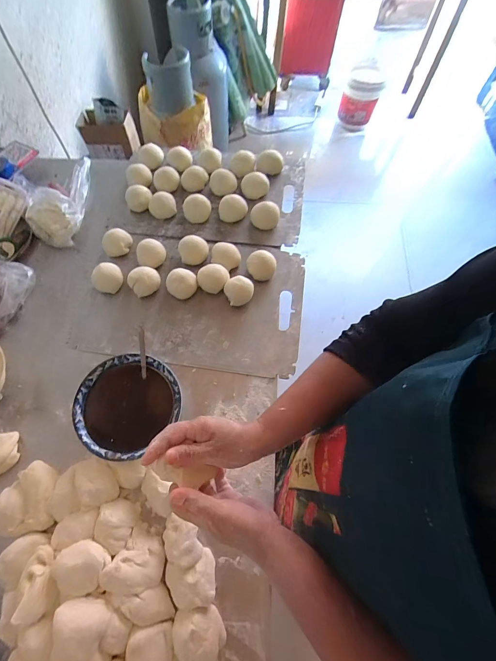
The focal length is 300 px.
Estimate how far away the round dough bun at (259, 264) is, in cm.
62.0
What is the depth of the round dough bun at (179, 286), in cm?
61.0
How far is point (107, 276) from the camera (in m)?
0.600
